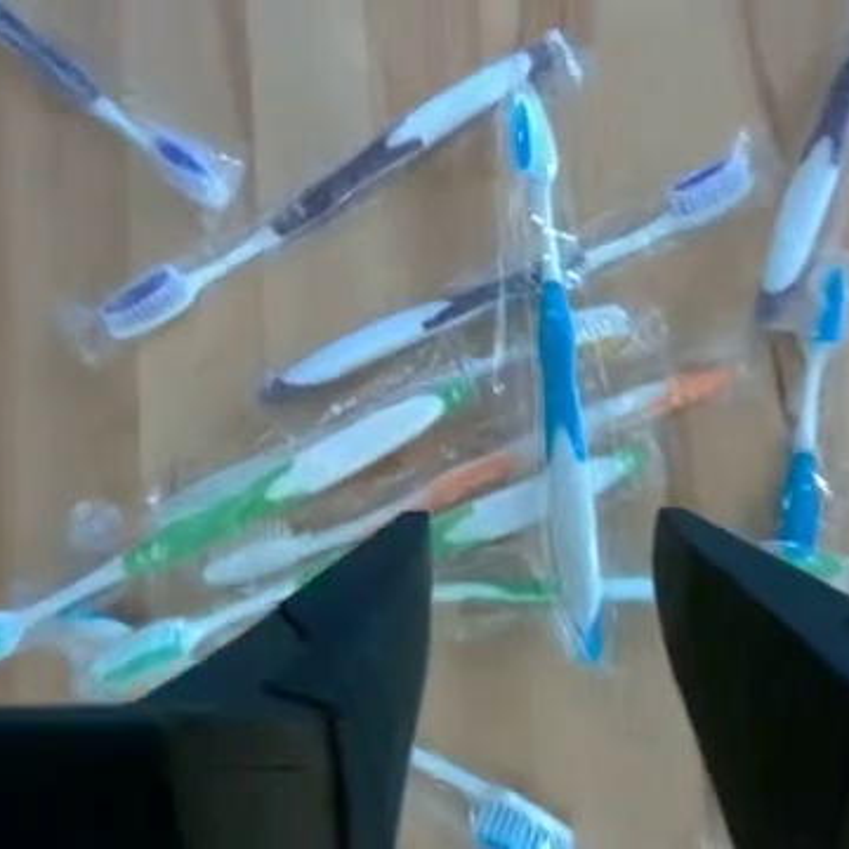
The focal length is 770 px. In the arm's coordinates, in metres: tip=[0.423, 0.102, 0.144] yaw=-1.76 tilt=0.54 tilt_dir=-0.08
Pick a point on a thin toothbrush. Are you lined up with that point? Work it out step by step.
Thin toothbrush: pixel (357, 446)
Spot straight below the gripper: (547, 551)
Offset right in the image ≈ -0.060 m
Offset up in the image ≈ 0.031 m
Image right, in the arm's axes = (cos(yaw), sin(yaw)) = (cos(-1.76), sin(-1.76)) = (-0.188, -0.982)
Image up, in the arm's axes = (-sin(yaw), cos(yaw)) = (0.982, -0.188)
Move = offset right × image right + offset up × image up = -0.060 × (-0.188, -0.982) + 0.031 × (0.982, -0.188) = (0.042, 0.053) m
Goal = tip + move = (0.423, 0.102) + (0.042, 0.053) = (0.465, 0.155) m
Distance to move = √(0.042² + 0.053²) = 0.068 m
Lined up (within 0.02 m)? 0.068 ≥ 0.02, so no
